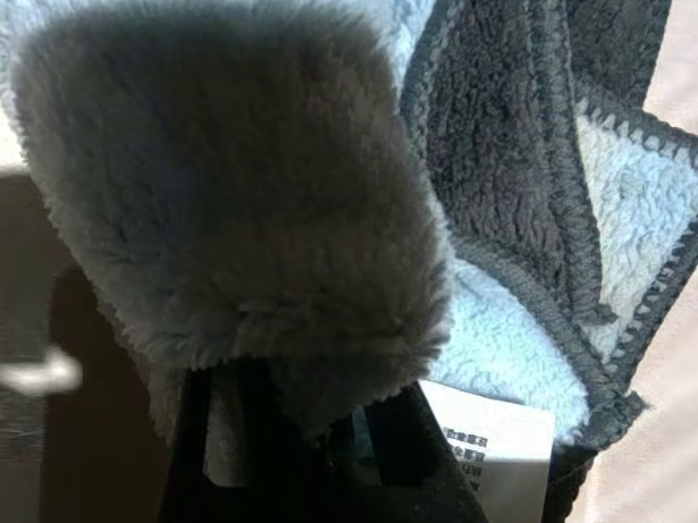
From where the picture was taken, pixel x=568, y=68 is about 138 mm away.
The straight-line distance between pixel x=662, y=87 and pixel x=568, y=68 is 22 mm.
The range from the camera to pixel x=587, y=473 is 156 mm.
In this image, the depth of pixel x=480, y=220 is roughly 140 mm.
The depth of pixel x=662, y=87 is 148 mm.
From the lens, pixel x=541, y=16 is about 135 mm away.
